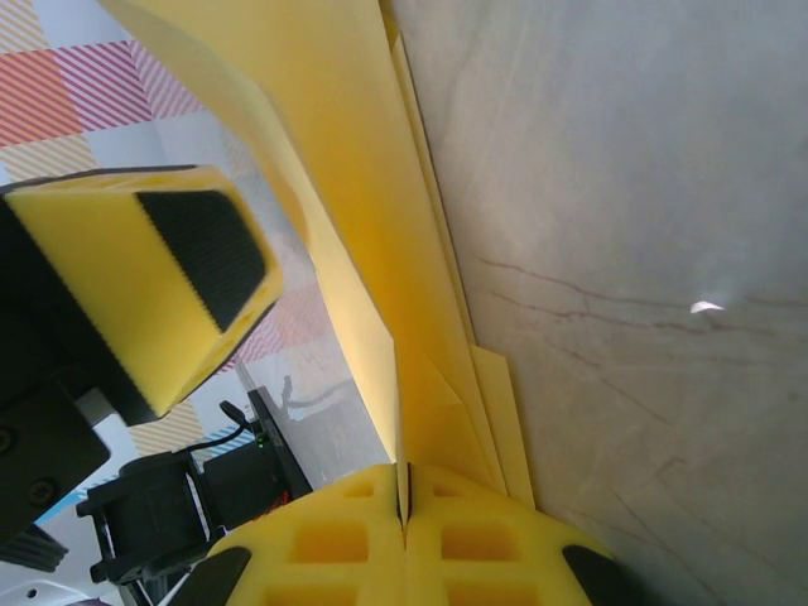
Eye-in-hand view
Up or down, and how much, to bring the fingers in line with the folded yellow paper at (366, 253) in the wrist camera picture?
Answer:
Up: 4.5 cm
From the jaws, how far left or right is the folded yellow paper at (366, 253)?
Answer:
Left: 0.6 cm
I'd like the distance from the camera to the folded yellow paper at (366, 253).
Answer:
7.8 cm
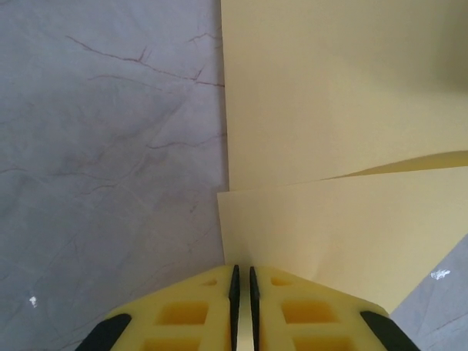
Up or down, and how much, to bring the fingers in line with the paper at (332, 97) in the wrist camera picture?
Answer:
Up: 5.1 cm
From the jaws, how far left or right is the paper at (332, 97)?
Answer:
Right: 2.7 cm
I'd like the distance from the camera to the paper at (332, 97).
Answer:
9.3 cm
